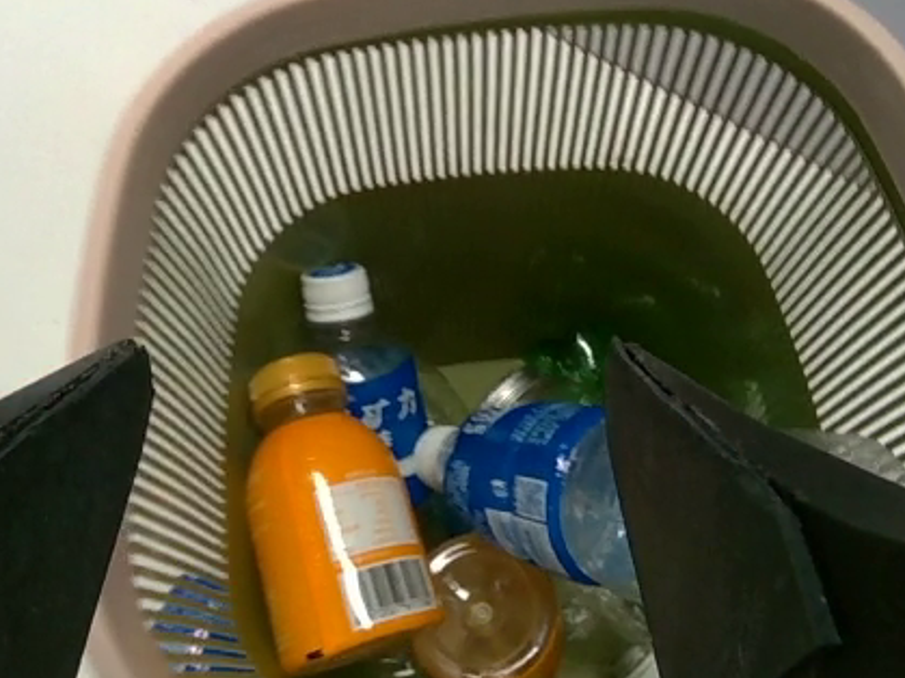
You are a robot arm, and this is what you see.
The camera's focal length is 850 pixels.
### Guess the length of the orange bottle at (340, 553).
12.2 cm.

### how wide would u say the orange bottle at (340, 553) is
5.9 cm.

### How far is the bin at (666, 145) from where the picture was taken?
34.3 cm.

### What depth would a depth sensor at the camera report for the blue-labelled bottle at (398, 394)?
38.5 cm.

